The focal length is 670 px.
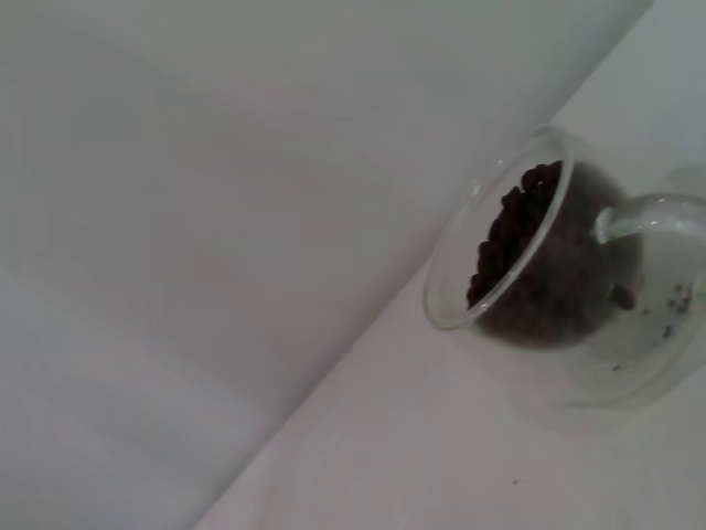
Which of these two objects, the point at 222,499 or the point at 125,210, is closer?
the point at 125,210

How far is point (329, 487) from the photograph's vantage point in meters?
0.495

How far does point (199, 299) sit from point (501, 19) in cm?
33.8

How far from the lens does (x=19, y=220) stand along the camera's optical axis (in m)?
0.550

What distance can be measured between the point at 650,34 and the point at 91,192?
419 mm

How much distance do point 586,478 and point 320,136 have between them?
1.075 feet

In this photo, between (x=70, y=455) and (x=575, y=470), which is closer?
(x=575, y=470)

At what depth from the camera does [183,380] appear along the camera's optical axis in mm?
645

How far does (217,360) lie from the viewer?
24.83 inches

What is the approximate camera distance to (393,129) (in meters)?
0.504

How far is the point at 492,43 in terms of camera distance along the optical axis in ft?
1.533

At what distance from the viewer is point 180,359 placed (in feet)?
2.068

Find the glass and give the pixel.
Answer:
[530,254]

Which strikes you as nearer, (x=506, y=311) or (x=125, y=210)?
(x=506, y=311)

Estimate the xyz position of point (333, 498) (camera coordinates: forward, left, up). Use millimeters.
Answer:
(477, 19, -165)

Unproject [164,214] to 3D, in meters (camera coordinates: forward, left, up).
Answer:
(0.547, 0.159, 0.042)

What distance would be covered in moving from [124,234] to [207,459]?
10.86 inches

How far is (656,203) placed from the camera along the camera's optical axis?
7.99 inches
